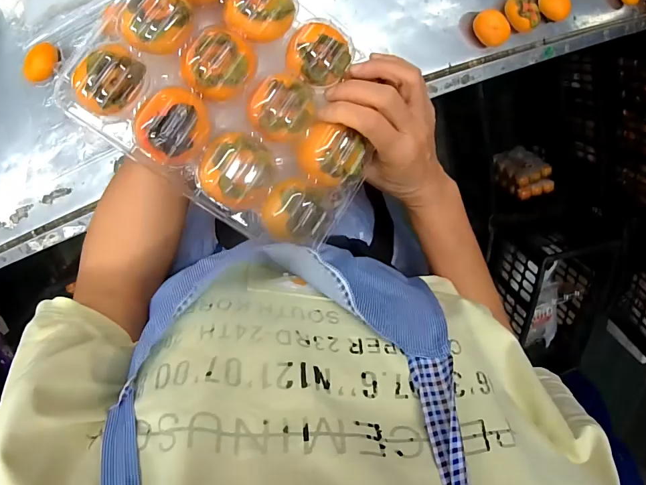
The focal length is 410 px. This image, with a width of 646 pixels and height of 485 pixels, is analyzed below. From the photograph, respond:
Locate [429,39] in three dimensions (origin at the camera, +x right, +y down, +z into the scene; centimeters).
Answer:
(13.8, -24.3, 45.1)

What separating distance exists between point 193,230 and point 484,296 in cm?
28.6

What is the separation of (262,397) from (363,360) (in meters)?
0.058

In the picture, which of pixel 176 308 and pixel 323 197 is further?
pixel 323 197

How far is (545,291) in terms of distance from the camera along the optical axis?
1249mm

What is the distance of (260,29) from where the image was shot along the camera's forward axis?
0.827ft

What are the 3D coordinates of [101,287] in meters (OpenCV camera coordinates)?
(-0.166, 0.037, 0.280)

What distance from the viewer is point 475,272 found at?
0.370 meters

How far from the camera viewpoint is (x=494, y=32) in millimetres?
417

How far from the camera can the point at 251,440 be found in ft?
0.555

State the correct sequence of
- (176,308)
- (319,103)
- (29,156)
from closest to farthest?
(176,308) < (319,103) < (29,156)

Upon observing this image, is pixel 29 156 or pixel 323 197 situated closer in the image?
pixel 323 197

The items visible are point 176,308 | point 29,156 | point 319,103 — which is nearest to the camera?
point 176,308

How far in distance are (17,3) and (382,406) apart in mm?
561

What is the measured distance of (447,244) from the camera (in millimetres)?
355

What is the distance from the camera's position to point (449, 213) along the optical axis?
0.349 metres

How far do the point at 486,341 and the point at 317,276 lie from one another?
0.128 metres

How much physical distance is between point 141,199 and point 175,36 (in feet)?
0.426

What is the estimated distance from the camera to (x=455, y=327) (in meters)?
0.244

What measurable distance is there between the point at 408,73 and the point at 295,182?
0.114 m

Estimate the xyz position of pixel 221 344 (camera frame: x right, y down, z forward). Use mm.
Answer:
(-50, 52, 201)

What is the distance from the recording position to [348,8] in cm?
41.9
